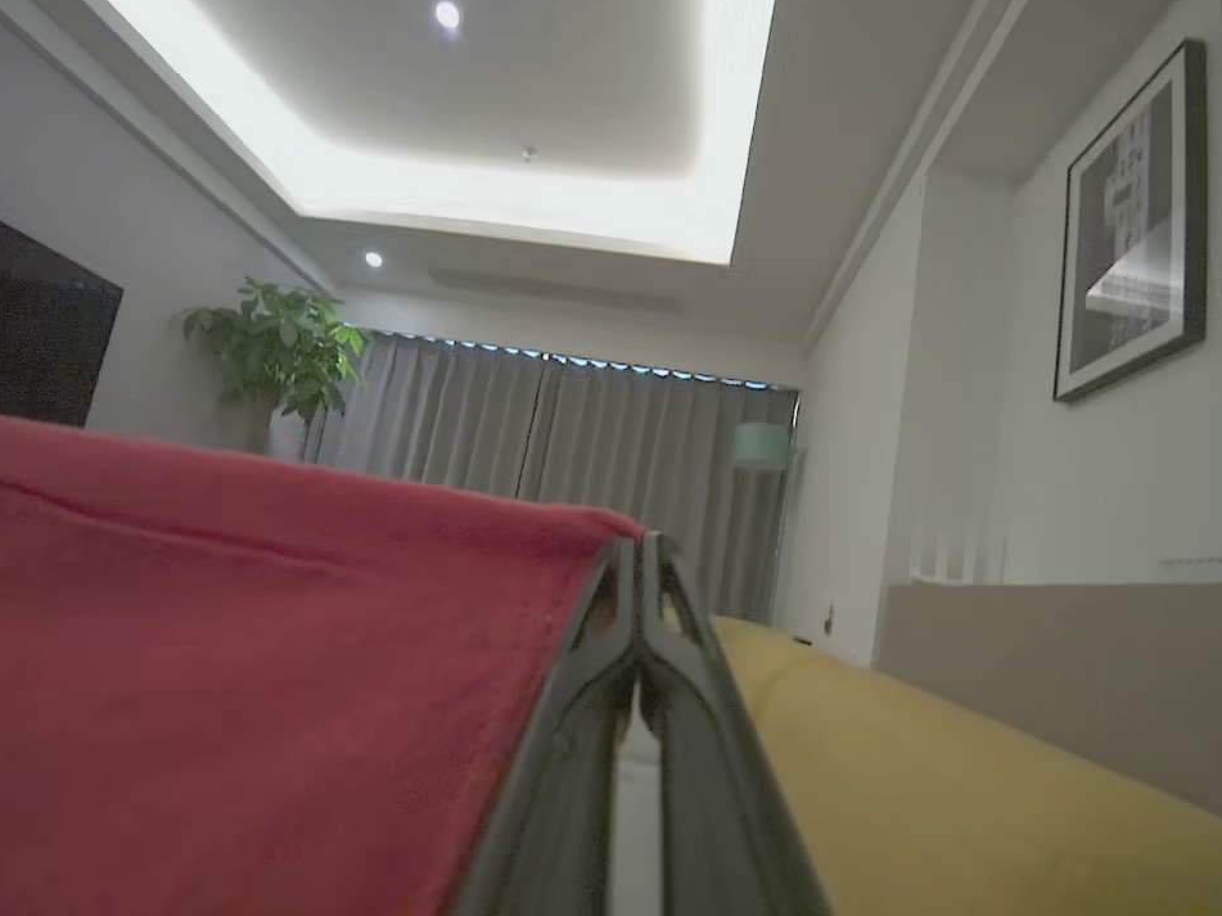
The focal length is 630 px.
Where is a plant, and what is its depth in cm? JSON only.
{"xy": [282, 342], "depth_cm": 296.8}
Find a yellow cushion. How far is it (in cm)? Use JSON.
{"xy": [961, 821], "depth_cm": 53.1}
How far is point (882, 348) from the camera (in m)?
2.082
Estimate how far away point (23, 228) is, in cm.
210.9
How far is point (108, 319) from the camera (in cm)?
240.9
